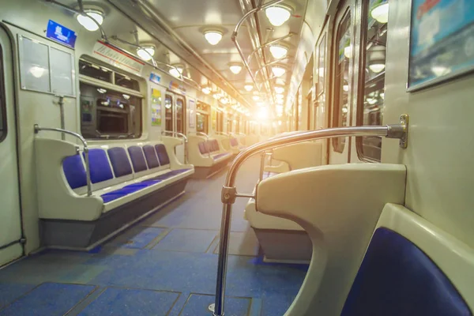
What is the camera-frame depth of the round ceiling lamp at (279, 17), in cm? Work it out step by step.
Edges: (265, 14), (291, 14)
Real size parallel to the image plane: about 35.5 cm
Apparent size = 291 - 265 = 26 px
Focal length: about 280 px
Depth = focal length * real size / apparent size = 280 * 35.5 / 26 = 382.3 cm
